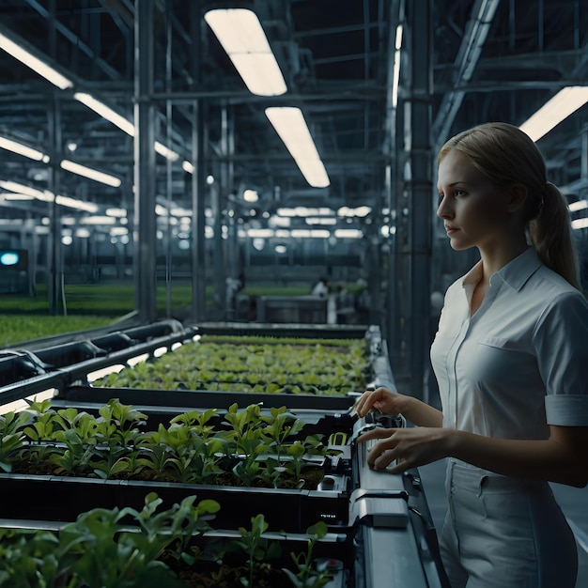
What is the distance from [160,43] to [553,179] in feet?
14.0

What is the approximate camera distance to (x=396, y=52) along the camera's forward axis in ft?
16.7

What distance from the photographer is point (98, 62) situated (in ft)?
18.5

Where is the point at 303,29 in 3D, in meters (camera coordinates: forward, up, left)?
(6.54, 2.75, -0.10)

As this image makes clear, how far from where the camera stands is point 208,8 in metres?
3.43

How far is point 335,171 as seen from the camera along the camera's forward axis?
12.4 meters

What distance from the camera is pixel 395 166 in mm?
6238

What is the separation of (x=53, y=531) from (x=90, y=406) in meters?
0.88

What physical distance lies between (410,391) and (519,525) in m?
3.65

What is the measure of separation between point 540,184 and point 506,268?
159 millimetres

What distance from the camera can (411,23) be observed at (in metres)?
4.26

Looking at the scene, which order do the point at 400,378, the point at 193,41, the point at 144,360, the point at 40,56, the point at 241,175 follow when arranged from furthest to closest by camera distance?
the point at 241,175, the point at 193,41, the point at 400,378, the point at 40,56, the point at 144,360

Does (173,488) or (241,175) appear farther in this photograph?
(241,175)

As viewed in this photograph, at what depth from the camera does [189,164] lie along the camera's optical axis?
724 centimetres

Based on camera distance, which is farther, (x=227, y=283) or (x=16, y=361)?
(x=227, y=283)

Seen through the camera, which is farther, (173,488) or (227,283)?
(227,283)

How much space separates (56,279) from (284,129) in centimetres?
336

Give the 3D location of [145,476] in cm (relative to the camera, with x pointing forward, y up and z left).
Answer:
(117, -34, 28)

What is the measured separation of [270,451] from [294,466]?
55mm

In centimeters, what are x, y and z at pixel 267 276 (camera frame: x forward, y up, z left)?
(1188, 33, 51)

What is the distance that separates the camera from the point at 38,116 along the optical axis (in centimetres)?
700

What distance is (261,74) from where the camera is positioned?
4379 millimetres

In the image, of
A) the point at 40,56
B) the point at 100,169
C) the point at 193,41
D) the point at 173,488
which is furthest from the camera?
the point at 100,169
